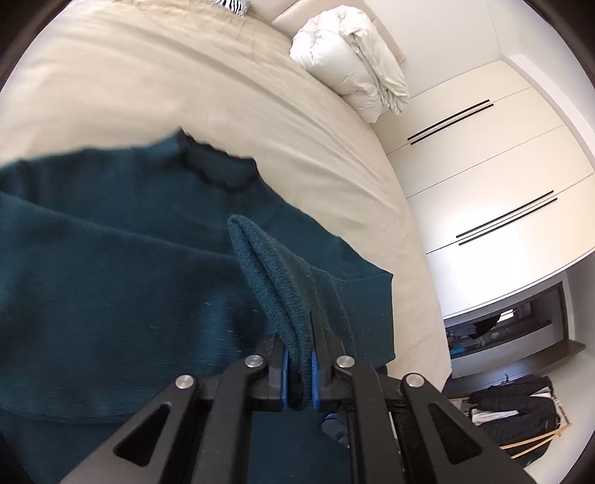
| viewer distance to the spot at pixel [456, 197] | 1.46 m |
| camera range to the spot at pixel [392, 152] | 1.89 m |
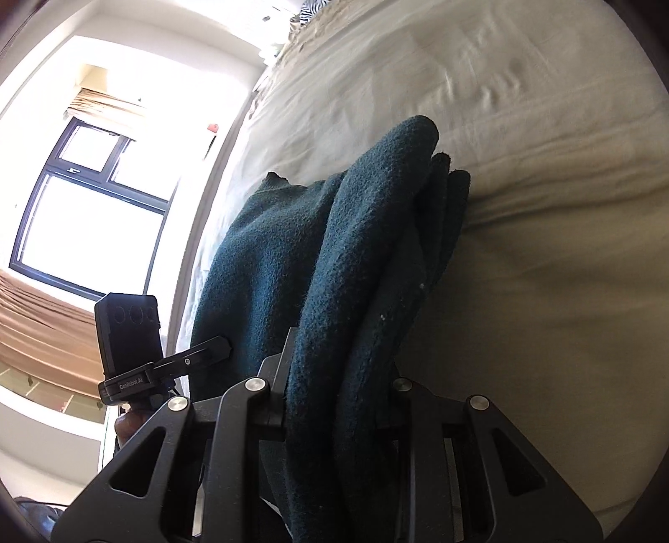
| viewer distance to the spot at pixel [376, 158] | 0.10 m |
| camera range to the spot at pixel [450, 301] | 0.14 m |
